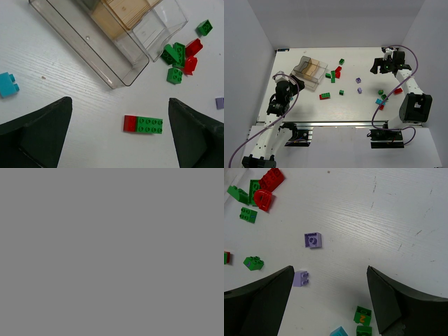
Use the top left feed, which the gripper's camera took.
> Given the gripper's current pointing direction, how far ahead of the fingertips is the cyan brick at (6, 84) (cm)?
7.6 centimeters
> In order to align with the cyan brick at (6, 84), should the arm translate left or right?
left
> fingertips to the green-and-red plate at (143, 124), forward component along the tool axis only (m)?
0.076 meters
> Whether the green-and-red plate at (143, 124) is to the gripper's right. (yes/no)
yes
